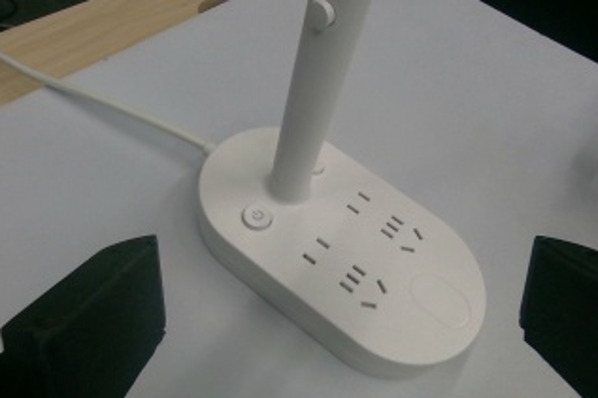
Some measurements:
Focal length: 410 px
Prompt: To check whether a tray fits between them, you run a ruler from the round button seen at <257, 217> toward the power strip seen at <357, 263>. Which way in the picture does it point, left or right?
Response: right

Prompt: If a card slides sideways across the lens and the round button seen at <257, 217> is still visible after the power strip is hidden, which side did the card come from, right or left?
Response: right

